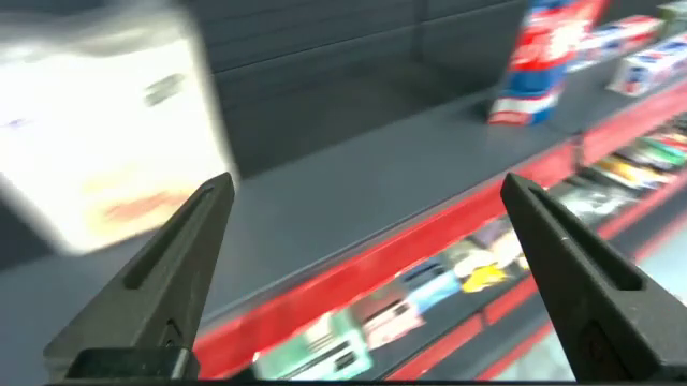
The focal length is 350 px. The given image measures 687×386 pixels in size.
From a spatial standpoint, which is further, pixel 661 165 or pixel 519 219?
pixel 661 165

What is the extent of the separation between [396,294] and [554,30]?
0.518 m

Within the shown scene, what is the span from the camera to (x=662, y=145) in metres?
1.071

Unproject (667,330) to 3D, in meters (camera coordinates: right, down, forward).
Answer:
(0.063, 0.025, 0.069)

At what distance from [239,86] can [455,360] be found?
935 millimetres

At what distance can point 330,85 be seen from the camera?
0.574 metres

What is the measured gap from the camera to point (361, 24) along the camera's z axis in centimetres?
56.8

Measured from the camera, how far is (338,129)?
472 mm

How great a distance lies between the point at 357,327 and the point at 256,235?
0.405m

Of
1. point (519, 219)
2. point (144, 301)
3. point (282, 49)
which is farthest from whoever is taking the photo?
point (282, 49)

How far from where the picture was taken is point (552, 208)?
10.7 cm

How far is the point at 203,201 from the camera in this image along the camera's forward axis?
0.371 feet

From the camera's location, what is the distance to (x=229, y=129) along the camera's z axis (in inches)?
19.87

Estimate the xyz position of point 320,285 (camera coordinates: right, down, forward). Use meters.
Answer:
(-0.019, 0.075, 0.313)

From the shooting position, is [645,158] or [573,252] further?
[645,158]

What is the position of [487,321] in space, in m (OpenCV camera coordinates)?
(0.304, 0.250, 0.739)

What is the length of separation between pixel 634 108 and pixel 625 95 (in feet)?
0.091

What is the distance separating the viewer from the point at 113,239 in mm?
342

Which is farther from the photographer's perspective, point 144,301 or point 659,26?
point 659,26

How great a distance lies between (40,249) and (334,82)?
43.8 cm

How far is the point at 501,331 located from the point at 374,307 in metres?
0.602

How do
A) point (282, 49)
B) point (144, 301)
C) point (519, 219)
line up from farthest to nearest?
point (282, 49) → point (519, 219) → point (144, 301)

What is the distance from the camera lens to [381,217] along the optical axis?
34.2 cm
